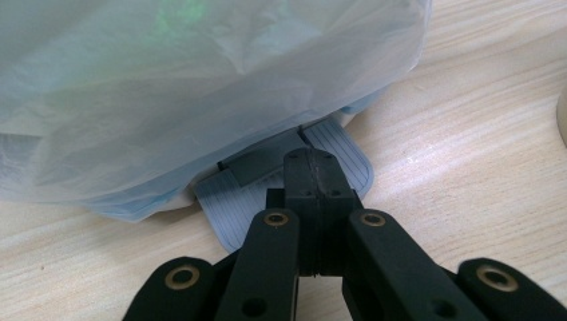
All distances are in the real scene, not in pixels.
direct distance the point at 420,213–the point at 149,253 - 11.4 centimeters
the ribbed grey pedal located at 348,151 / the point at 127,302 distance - 10.2 centimeters
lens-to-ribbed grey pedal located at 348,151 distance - 11.6 centimeters
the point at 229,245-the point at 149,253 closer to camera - the point at 229,245
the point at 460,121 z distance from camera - 15.1 centimeters
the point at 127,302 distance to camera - 10.8 centimeters
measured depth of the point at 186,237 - 12.2 centimeters
